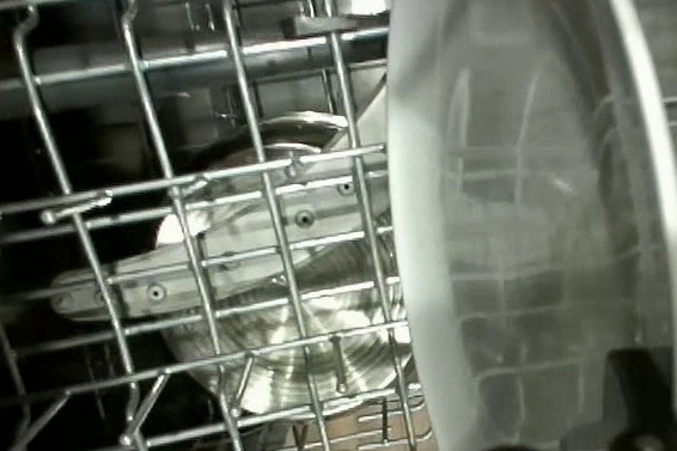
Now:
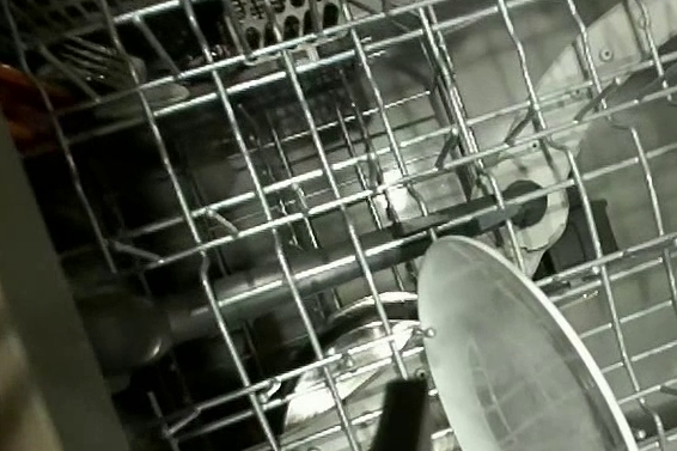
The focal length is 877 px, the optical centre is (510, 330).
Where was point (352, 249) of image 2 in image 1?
[225, 41]
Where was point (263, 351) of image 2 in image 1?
[98, 153]
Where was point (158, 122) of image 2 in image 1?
out of view
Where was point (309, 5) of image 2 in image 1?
out of view
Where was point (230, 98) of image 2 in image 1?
out of view
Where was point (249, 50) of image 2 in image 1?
out of view
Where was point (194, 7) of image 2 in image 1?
out of view
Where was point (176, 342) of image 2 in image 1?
out of view
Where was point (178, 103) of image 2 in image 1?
out of view
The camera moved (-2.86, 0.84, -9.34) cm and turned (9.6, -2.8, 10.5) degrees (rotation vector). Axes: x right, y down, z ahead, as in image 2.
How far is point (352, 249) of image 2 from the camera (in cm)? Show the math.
Same point in image 1: (225, 41)
Lens distortion: small
Without the rotation = (225, 41) rotated by (-9.6, 2.8, -10.5) degrees = (248, 248)
Shift in x = 248 - 352 = -104 px
Pixels from centre = 248 - 510 = -262 px
Depth = (focal length * move right - pixels from centre * move ahead) / shift = (877 * (-2.86) - (-262) * (-9.34)) / (-104) = (-2508.22 - 2447.08) / (-104) = -4955.3 / (-104) = 47.6 cm
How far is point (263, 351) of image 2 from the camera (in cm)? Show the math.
Same point in image 1: (98, 153)
Lens distortion: small
Without the rotation = (98, 153) rotated by (-9.6, 2.8, -10.5) degrees = (143, 375)
Shift in x = 143 - 263 = -120 px
Pixels from centre = 143 - 510 = -367 px
Depth = (focal length * move right - pixels from centre * move ahead) / shift = (877 * (-2.86) - (-367) * (-9.34)) / (-120) = (-2508.22 - 3427.78) / (-120) = -5936 / (-120) = 49.5 cm
